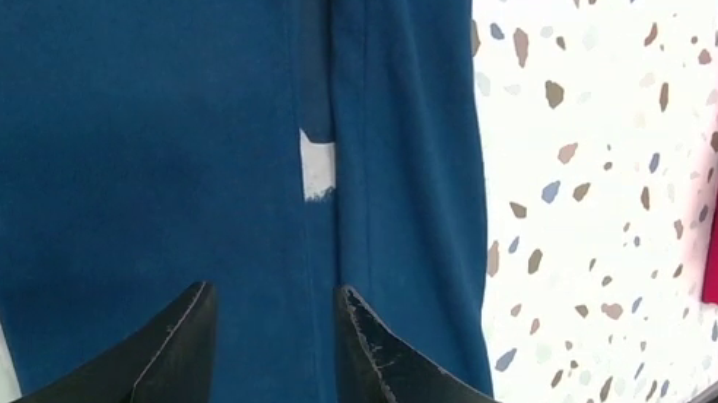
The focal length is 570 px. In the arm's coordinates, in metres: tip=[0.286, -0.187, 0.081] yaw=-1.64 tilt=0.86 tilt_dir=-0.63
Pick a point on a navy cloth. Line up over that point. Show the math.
Navy cloth: at (134, 76)
Going straight down, the gripper lands at: (178, 244)
Gap right in the image ≈ -0.014 m
Gap up in the image ≈ 0.059 m
Image right, in the arm's axes = (cos(yaw), sin(yaw)) = (cos(-1.64), sin(-1.64)) = (-0.069, -0.998)
Image up, in the arm's axes = (-sin(yaw), cos(yaw)) = (0.998, -0.069)
Move = gap right × image right + gap up × image up = -0.014 × (-0.069, -0.998) + 0.059 × (0.998, -0.069) = (0.060, 0.010) m
Goal = tip + move = (0.286, -0.187) + (0.060, 0.010) = (0.346, -0.177) m
Distance to move = √(0.060² + 0.010²) = 0.061 m
Lined up before the move (within 0.02 m)? 0.061 ≥ 0.02, so no
